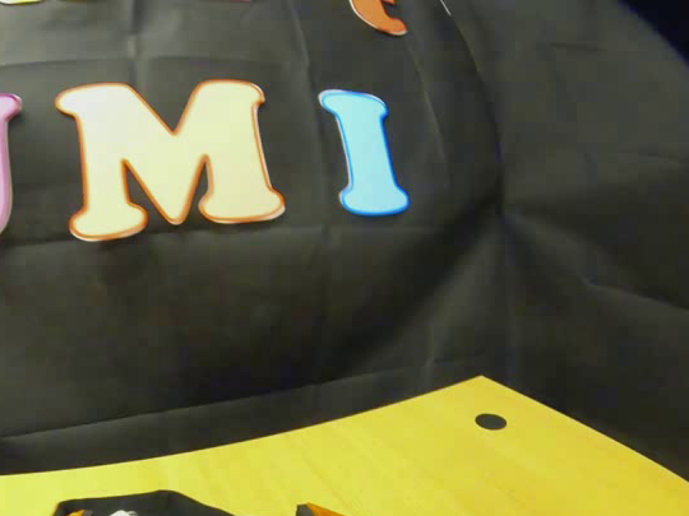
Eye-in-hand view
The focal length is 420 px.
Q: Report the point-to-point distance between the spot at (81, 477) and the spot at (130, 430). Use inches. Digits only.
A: 9
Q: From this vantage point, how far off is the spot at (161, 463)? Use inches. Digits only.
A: 15
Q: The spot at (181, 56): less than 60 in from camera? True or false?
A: true
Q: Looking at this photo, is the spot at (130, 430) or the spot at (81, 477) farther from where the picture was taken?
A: spot at (130, 430)
